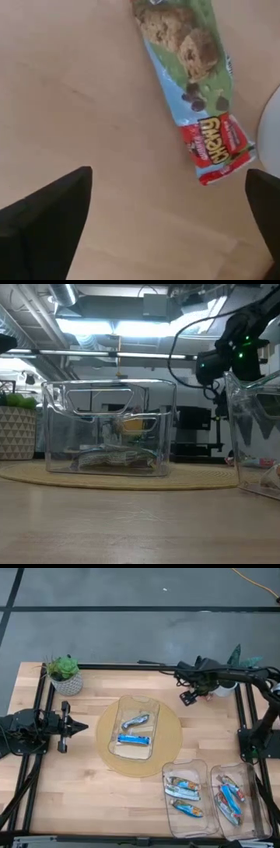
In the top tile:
Operator: I'm checking: the multicoloured granola bar seen at 198,101 further than 20 cm from the camera? Reply YES or NO.
Robot: NO
Operator: Find which of the surface at 169,195 and the surface at 34,67 lies farther from the camera.
Robot: the surface at 169,195
Operator: How far is the surface at 114,149 from where the picture was taken?
Robot: 15.7 cm
Operator: Is the surface at 271,81 more distant from the camera than 7 cm? Reply YES or NO.
Robot: YES
